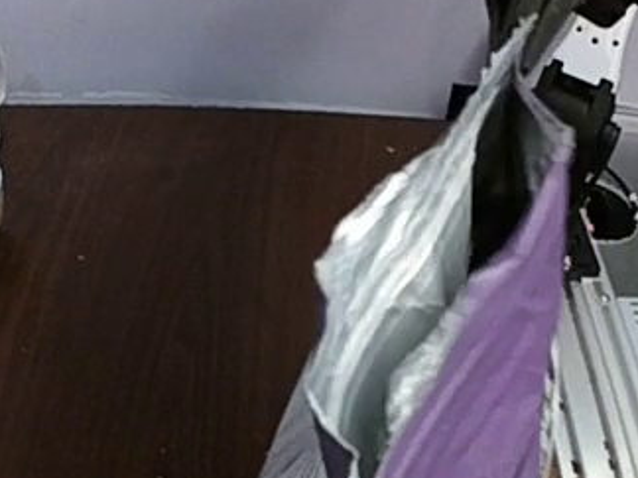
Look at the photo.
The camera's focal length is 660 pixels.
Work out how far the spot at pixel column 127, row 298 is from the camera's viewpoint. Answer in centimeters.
53.5

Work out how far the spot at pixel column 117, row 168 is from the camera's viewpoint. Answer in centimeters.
66.0

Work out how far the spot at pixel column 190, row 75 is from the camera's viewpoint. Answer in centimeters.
78.7

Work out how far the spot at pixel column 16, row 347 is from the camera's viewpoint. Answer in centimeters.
49.1

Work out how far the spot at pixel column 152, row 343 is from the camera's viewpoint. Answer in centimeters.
50.2

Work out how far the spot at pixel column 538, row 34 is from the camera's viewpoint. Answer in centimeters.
22.7

